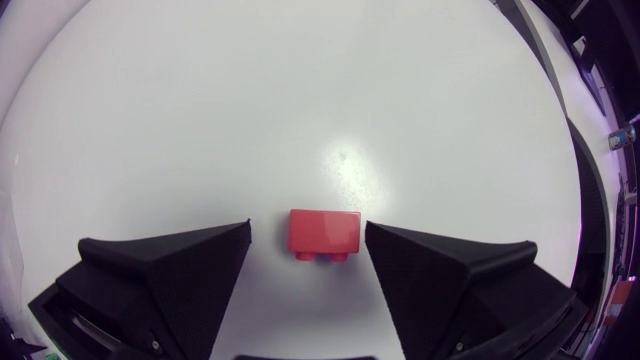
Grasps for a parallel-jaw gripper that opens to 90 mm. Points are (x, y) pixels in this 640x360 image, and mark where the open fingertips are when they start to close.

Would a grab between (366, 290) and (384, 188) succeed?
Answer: No

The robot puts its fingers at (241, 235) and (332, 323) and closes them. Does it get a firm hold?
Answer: No

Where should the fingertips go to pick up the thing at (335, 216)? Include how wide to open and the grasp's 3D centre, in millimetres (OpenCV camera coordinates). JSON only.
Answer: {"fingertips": [[321, 277], [327, 190]], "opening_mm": 49, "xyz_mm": [8, 36, 119]}

